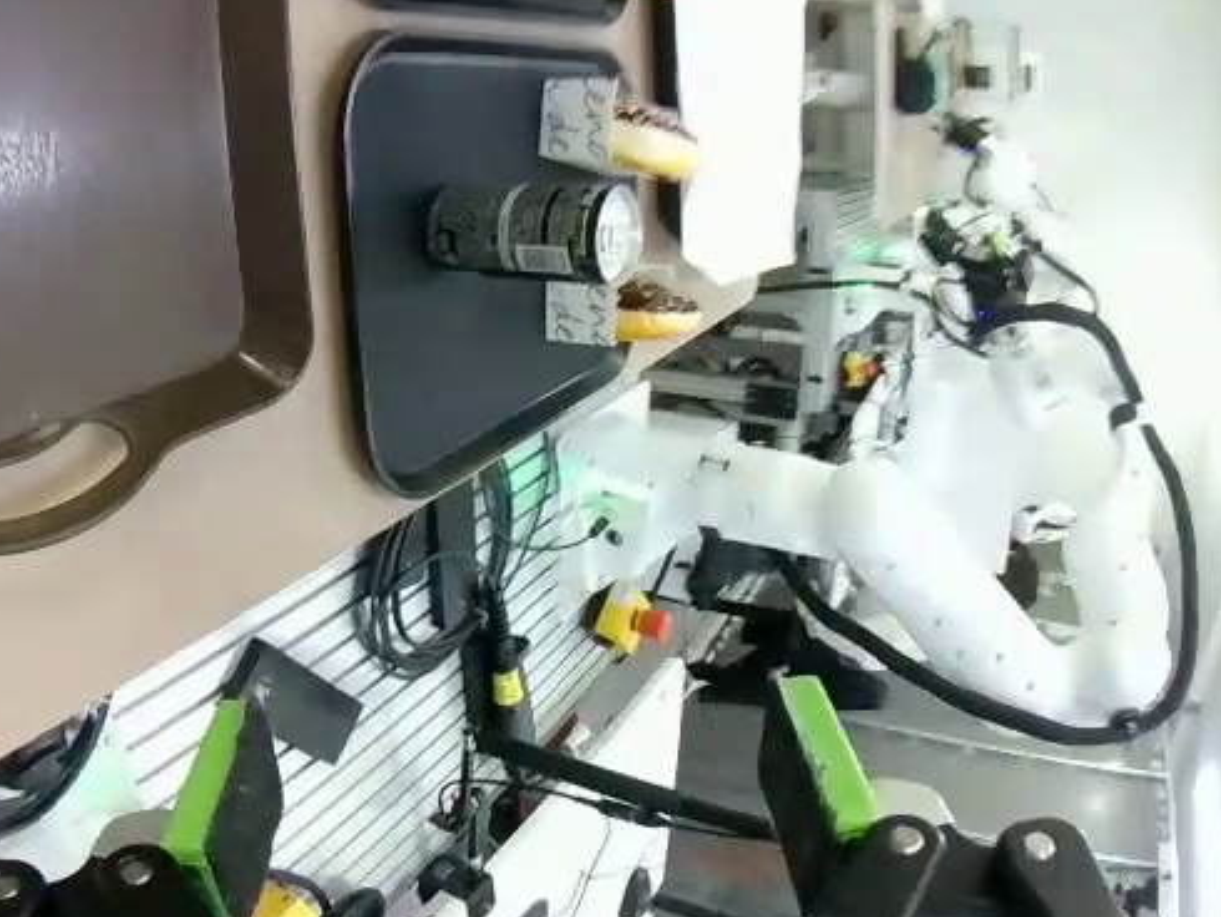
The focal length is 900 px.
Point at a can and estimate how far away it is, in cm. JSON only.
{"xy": [529, 228], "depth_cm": 46.0}
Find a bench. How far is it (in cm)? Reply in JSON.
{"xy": [282, 489], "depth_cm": 44.3}
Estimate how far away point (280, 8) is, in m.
0.35
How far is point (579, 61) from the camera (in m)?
0.60
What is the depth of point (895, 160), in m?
1.32
